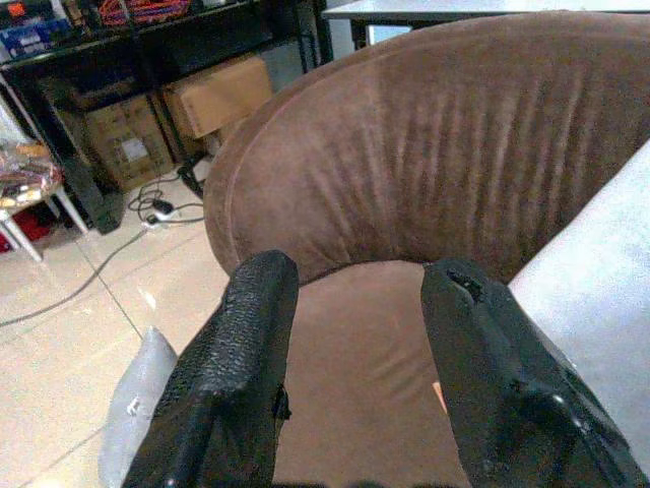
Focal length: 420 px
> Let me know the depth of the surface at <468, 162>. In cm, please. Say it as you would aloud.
sixty-four centimetres
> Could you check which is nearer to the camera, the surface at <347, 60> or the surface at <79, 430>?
the surface at <347, 60>
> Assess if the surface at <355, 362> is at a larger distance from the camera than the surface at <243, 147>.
nope
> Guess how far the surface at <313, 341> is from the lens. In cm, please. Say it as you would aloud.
sixty-three centimetres
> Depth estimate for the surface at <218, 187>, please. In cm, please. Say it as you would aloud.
sixty-eight centimetres
